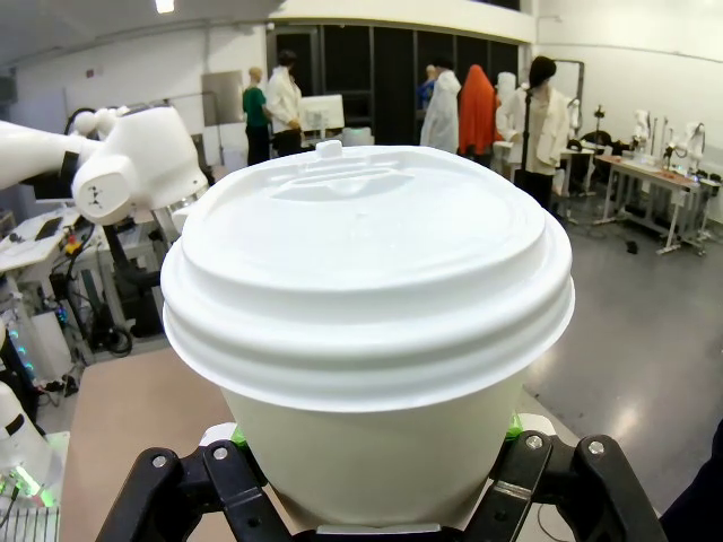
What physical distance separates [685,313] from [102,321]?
4.164 metres

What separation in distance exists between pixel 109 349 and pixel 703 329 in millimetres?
4133

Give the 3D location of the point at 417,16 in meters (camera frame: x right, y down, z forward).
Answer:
(0.922, -4.375, 5.794)

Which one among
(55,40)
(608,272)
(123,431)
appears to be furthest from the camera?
(55,40)

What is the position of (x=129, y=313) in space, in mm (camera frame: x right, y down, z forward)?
(-1468, 205, 2315)

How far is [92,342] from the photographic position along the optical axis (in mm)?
2133

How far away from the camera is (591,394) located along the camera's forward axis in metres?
1.898

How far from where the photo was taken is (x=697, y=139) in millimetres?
3216

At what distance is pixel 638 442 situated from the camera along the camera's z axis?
156.2 cm

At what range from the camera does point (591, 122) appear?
234.96 inches

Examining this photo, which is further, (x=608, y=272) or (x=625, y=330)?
(x=608, y=272)

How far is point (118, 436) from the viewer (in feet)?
2.128

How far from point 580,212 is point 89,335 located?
511.6 cm

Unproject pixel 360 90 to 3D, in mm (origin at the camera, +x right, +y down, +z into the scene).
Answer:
(-12, -3129, 6299)

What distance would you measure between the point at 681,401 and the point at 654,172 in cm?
271.8

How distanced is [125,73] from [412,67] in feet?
15.316

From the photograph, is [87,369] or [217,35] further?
[217,35]

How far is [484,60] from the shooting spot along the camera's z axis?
22.244 ft

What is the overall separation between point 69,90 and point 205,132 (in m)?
2.295

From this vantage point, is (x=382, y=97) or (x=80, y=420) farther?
(x=382, y=97)

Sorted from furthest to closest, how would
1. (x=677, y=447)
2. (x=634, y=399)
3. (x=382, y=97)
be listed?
(x=382, y=97) → (x=634, y=399) → (x=677, y=447)

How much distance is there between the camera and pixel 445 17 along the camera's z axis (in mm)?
5939

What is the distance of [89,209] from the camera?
1.363 feet
